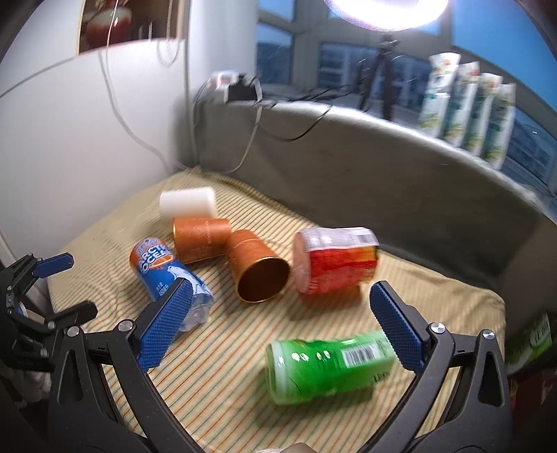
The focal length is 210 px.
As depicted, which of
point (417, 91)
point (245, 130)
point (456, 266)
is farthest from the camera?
point (417, 91)

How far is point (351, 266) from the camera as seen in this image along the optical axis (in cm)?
23.3

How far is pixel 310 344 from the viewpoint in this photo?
0.541 feet

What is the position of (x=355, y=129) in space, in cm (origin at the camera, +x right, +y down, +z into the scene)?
(12.8, -15.4, 32.3)

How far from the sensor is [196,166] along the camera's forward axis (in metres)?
0.58

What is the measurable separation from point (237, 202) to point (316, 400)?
374 millimetres

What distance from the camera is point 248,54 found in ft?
1.94

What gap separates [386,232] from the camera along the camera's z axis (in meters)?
0.37

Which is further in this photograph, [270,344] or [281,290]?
[281,290]

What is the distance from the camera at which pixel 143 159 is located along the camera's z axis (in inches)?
18.38

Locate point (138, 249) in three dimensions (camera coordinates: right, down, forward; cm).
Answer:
(-18.4, 3.7, 23.5)

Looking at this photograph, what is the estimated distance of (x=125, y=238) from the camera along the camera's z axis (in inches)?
12.89

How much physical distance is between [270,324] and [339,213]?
0.26 metres

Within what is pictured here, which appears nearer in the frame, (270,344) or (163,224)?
(270,344)

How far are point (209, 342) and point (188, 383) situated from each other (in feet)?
0.19

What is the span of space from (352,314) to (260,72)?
3.324 feet

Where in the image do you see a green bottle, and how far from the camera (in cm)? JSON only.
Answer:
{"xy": [327, 366], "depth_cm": 14.4}

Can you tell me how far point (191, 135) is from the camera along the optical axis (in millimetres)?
553

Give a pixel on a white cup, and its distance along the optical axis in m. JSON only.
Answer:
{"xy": [188, 204], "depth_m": 0.320}
